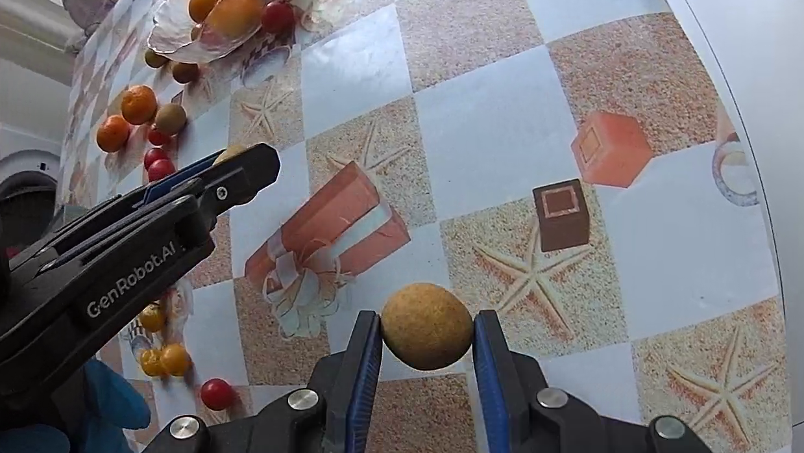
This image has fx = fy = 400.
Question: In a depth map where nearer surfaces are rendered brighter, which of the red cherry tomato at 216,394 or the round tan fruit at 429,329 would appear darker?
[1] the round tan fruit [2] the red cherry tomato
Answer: [2]

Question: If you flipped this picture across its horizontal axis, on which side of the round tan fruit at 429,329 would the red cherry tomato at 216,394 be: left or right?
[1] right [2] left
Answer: [2]

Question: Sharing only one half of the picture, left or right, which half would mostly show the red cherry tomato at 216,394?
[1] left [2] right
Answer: [1]

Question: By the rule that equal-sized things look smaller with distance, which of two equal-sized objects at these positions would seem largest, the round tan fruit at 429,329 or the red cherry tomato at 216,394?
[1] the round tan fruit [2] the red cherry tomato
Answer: [1]

